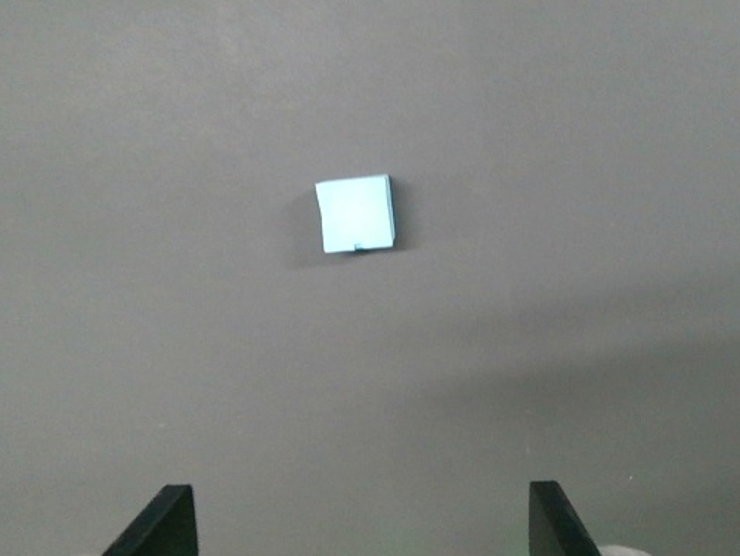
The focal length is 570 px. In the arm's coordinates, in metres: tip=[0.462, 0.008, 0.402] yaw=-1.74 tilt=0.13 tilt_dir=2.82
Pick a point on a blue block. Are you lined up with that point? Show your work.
Blue block: pixel (358, 222)
Going straight down, the gripper lands at: (397, 278)
Gap right in the picture ≈ -0.032 m
Gap up in the picture ≈ 0.058 m
Picture right, in the arm's axes = (cos(yaw), sin(yaw)) = (cos(-1.74), sin(-1.74)) = (-0.168, -0.986)
Picture up, in the arm's axes = (-sin(yaw), cos(yaw)) = (0.986, -0.168)
Move = gap right × picture right + gap up × picture up = -0.032 × (-0.168, -0.986) + 0.058 × (0.986, -0.168) = (0.063, 0.022) m
Goal = tip + move = (0.462, 0.008) + (0.063, 0.022) = (0.525, 0.030) m
Distance to move = √(0.063² + 0.022²) = 0.067 m
Lined up (within 0.02 m)? 0.067 ≥ 0.02, so no
